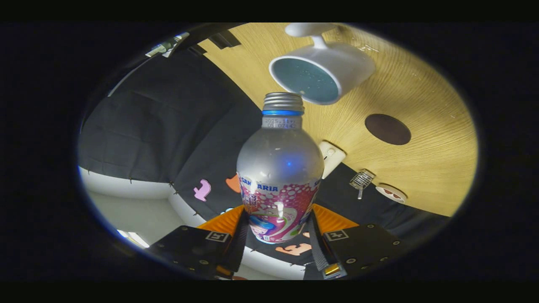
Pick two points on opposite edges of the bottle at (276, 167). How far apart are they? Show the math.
Actual size ~ 5.9 cm
Edge pixels: (237, 174), (323, 159)
Apparent size = sqrt((323 - 237)**2 + (174 - 159)**2) = 87 px
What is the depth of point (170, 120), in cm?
60.8
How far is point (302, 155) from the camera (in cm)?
8.2
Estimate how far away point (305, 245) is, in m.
0.839
